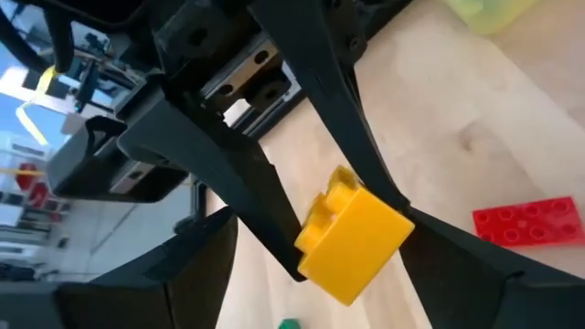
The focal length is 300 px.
**Question:** A gripper sweeps horizontally across the image from the left edge to the right edge. Which does it pass first, the red block near (541, 222) or the yellow block near (356, 231)? Format: JSON
**Answer:** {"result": "the yellow block"}

**Question:** If this image were projected onto a thin translucent screen, which side of the yellow block near (356, 231) would the red block near (541, 222) seem to be on, right or left, to someone standing behind the screen? Format: JSON
**Answer:** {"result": "left"}

**Question:** With equal real widths, which would appear narrower in the image: the red block near (541, 222) or the yellow block near (356, 231)? Format: JSON
**Answer:** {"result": "the red block"}

